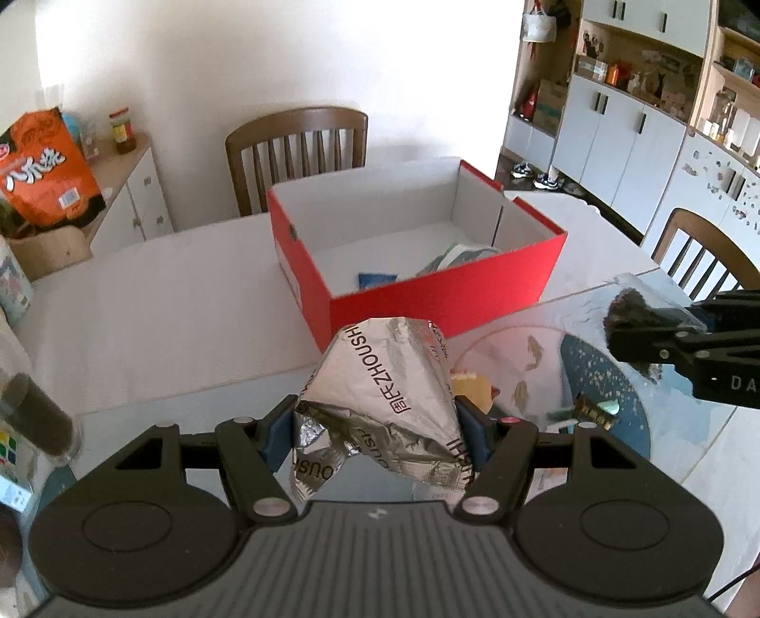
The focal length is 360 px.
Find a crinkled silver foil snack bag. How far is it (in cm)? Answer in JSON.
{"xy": [378, 398], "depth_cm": 11.9}
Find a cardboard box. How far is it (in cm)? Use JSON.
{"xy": [552, 95], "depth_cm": 210.8}
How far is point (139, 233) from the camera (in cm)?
73.3
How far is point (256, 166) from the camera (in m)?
0.973
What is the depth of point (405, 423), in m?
0.113
